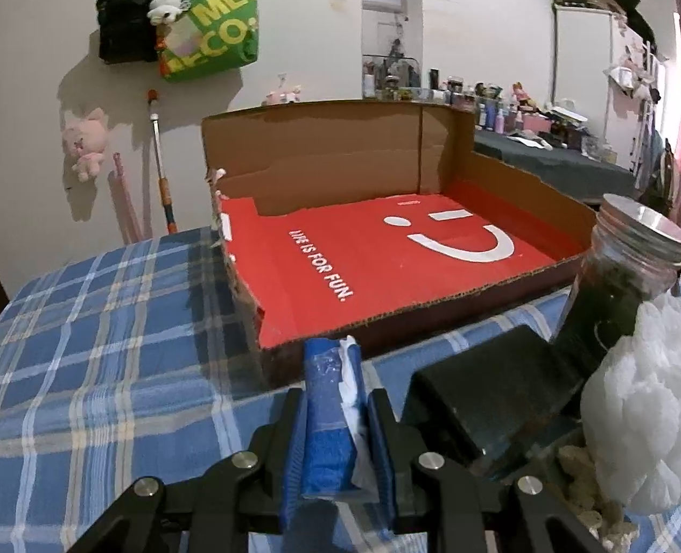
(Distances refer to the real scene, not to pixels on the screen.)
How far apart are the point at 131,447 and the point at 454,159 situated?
0.52 meters

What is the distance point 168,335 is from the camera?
220mm

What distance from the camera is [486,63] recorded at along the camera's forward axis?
51.97 inches

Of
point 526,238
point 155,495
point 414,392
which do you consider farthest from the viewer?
point 526,238

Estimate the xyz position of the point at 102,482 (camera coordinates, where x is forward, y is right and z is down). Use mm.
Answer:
(117, -130, 106)

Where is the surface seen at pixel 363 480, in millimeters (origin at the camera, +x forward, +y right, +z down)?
(89, 8, 64)

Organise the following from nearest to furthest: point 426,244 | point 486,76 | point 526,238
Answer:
point 426,244
point 526,238
point 486,76

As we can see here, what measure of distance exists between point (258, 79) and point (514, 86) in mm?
1349

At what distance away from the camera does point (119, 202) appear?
104.7 centimetres

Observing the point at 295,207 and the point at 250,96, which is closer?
the point at 295,207

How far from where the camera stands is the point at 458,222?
0.40 meters

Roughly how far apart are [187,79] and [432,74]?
1.03m

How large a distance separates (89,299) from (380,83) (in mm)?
1352

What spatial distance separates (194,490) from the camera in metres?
0.06

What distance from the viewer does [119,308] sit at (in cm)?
25.0

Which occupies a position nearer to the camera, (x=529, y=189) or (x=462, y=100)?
(x=529, y=189)

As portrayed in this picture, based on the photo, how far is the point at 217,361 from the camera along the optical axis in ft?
0.65

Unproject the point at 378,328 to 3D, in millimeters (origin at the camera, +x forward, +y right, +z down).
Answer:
(183, 21, 29)

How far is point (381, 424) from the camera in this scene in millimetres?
92

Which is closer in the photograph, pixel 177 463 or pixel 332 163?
pixel 177 463

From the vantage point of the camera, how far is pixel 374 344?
0.19m

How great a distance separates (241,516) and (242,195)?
360mm
